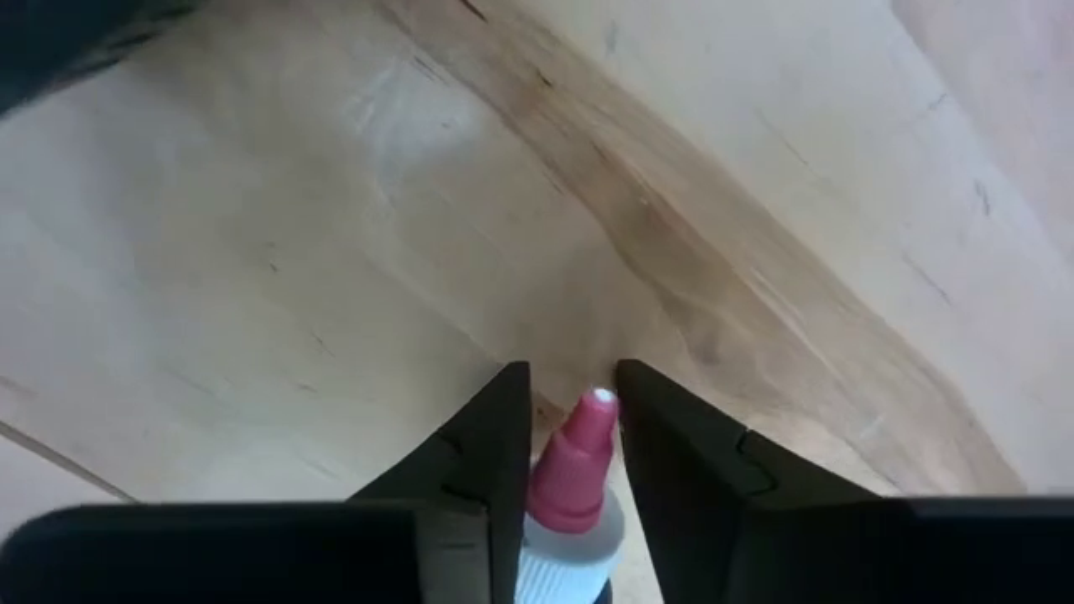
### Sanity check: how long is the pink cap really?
It measures roughly 1.0 in.

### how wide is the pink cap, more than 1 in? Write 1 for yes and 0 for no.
0

